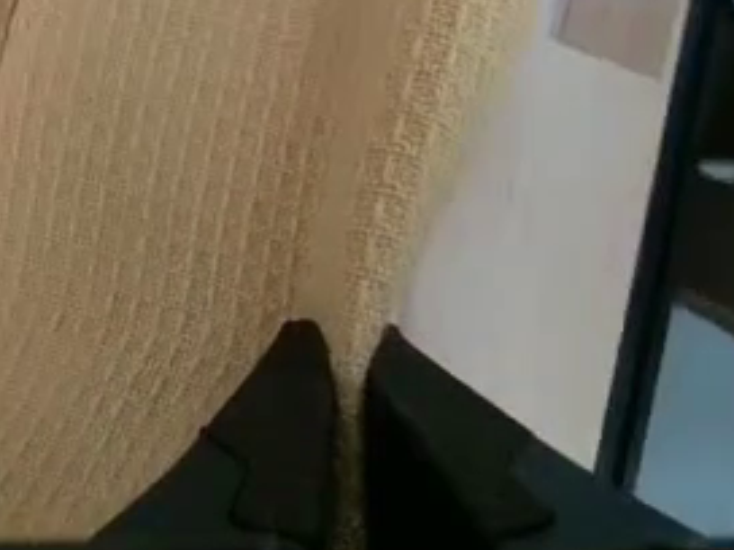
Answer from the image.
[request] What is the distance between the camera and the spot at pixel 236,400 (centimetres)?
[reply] 8.2 cm
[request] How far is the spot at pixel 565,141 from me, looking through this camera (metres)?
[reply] 0.237 m
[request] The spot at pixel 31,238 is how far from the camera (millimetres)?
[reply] 134 mm
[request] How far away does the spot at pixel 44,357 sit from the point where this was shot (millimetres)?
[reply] 131 mm
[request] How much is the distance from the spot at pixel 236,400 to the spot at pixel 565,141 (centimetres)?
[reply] 17.4 cm
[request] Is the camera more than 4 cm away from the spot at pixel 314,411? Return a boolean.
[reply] true
